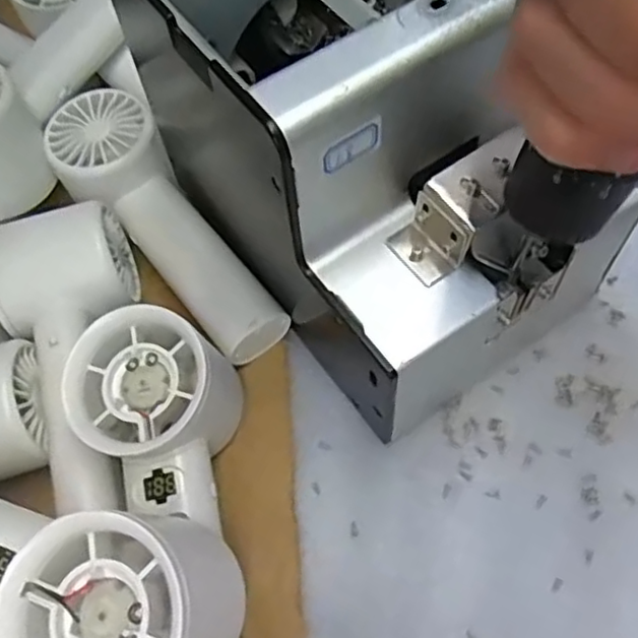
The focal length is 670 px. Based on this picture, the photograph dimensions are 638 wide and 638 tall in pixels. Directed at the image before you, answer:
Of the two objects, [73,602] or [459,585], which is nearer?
[73,602]

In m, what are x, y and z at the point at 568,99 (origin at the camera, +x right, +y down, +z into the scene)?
(0.059, -0.052, 0.158)

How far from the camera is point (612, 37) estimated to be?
0.458 ft

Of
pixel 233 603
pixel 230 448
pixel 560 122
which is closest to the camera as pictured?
pixel 560 122

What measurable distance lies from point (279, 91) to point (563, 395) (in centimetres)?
18.4

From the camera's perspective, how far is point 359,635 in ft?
0.842

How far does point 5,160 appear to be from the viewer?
30.7 centimetres

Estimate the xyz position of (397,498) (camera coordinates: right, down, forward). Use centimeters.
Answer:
(3.3, 7.5, 28.1)

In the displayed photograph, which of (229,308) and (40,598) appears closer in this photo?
(40,598)

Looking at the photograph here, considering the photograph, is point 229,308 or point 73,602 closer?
point 73,602

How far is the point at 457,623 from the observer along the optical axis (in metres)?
0.257

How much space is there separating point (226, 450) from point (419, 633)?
0.106 m

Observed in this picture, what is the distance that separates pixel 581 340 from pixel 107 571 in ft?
0.732

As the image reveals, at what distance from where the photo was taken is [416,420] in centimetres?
29.5

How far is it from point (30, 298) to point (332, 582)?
0.583 feet

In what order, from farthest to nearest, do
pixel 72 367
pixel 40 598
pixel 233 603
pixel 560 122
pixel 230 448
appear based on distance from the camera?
pixel 230 448 > pixel 72 367 > pixel 233 603 > pixel 40 598 > pixel 560 122

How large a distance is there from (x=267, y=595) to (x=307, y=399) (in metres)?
0.084

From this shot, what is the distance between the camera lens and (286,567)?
0.866 feet

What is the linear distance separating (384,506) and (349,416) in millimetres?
42

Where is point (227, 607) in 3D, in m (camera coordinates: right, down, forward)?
(-0.031, 0.096, 0.224)

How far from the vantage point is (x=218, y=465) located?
0.285 meters

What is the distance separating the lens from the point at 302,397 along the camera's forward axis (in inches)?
11.91

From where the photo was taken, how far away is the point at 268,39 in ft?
0.924
